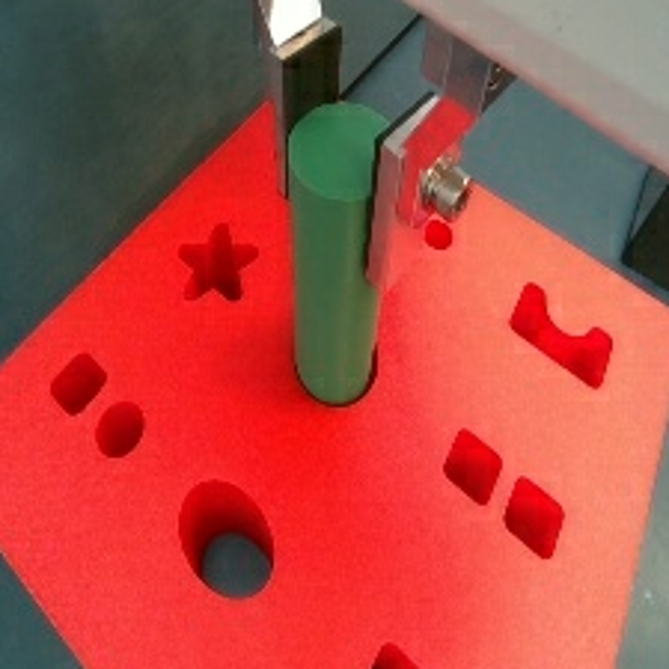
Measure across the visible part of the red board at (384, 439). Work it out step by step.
True span ≈ 25.7 cm
Edges: (7, 359), (649, 496)
Apparent span = √((649 - 7)² + (496 - 359)²) = 656 px
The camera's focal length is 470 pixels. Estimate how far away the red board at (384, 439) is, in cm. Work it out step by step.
Depth = focal length × true span / apparent span = 470 × 25.7 / 656 = 18.4 cm
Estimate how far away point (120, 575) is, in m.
0.156
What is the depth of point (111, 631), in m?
0.148
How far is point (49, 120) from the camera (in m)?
0.223
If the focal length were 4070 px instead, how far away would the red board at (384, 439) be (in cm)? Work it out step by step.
Depth = focal length × true span / apparent span = 4070 × 25.7 / 656 = 159.4 cm
